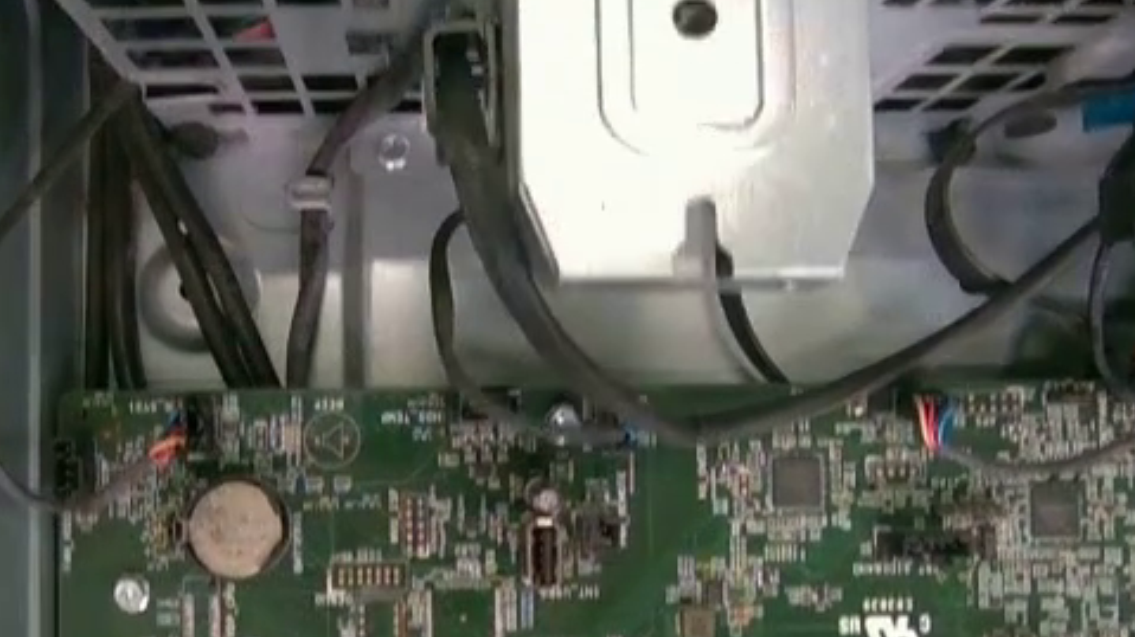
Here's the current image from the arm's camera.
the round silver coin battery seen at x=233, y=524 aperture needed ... 2.1 centimetres
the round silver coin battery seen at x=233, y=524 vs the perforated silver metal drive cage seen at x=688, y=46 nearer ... the perforated silver metal drive cage
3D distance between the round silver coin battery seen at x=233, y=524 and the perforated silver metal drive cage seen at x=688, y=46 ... 12.9 centimetres
